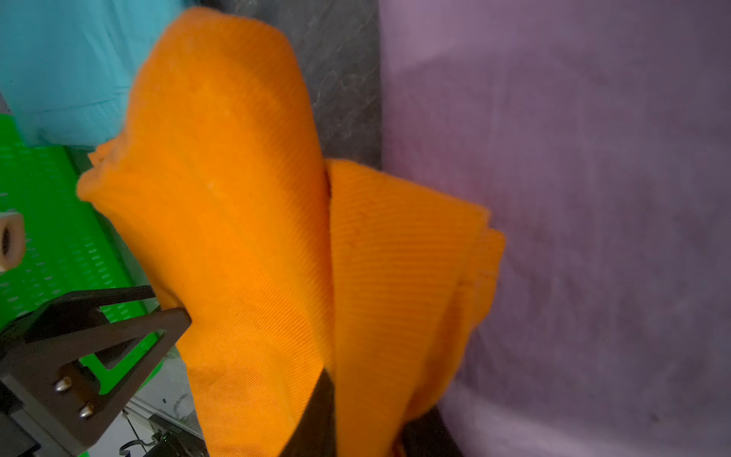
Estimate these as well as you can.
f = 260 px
- point-to-point distance the lilac pants at pixel (573, 198)–the surface at (507, 235): 0.7 inches
- farther one between the surface at (170, 264) and the surface at (507, 235): The surface at (170, 264)
- the surface at (90, 226) vs the lilac pants at pixel (573, 198) closest: The lilac pants at pixel (573, 198)
- depth separation the surface at (587, 208) to the surface at (165, 402): 12.9 inches
- the surface at (357, 59) depth beyond the surface at (530, 160): 1.4 inches
- 3D dist the surface at (357, 59) to the surface at (530, 160): 3.0 inches
- direct distance the surface at (170, 264)–the surface at (90, 226): 7.2 inches
